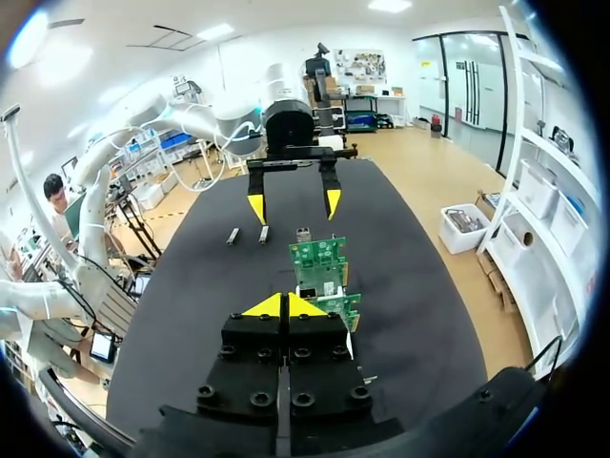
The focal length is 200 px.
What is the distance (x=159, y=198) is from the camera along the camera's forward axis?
2.677m

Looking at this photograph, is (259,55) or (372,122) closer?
(259,55)

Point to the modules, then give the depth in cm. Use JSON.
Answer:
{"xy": [264, 235], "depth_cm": 46.1}

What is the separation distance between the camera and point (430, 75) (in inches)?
98.65

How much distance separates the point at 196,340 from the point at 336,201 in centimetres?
32.9

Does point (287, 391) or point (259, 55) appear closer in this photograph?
point (287, 391)

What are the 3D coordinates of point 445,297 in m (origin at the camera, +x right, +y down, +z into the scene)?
(0.265, 0.129, 0.256)

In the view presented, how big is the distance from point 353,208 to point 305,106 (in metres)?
0.309

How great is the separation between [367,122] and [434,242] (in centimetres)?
287.2

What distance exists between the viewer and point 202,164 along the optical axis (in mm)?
3277

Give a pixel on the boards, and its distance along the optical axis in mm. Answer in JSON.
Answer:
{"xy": [321, 272], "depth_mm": 250}

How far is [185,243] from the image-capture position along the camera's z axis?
1.664 ft

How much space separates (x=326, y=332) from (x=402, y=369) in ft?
0.810

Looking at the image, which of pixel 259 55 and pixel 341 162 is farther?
pixel 259 55

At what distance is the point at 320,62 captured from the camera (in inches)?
65.25

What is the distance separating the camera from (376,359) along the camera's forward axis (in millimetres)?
218

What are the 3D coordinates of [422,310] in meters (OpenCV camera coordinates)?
(0.212, 0.143, 0.254)

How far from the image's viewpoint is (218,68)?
2.657 metres

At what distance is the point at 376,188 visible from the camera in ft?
1.790
